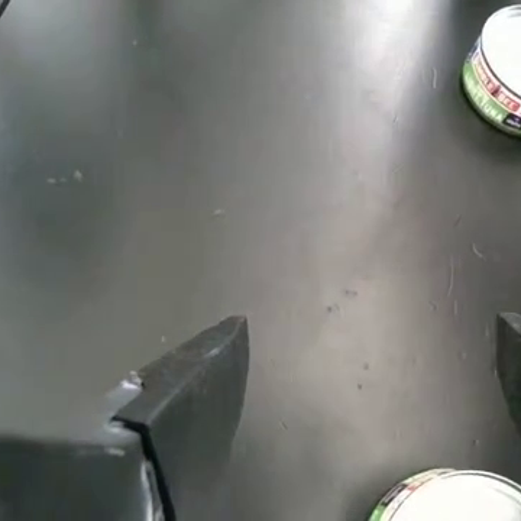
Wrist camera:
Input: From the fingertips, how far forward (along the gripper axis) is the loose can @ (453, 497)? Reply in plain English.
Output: In the gripper's forward direction, the gap from the tips to the loose can @ (453, 497) measures 4.9 cm.
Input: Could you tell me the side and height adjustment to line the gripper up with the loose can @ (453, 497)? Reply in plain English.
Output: The lateral and vertical move bringing the gripper in line with the loose can @ (453, 497) is 4.4 cm to the right and 10.2 cm down.
